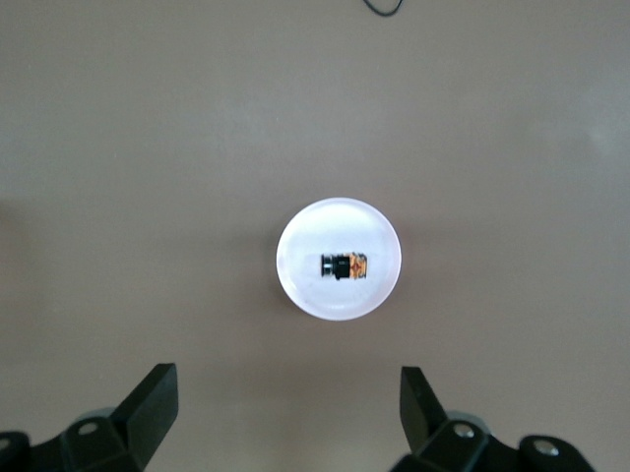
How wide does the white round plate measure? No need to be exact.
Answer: Looks like 19 cm.
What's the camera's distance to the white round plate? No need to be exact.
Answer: 57 cm, roughly.
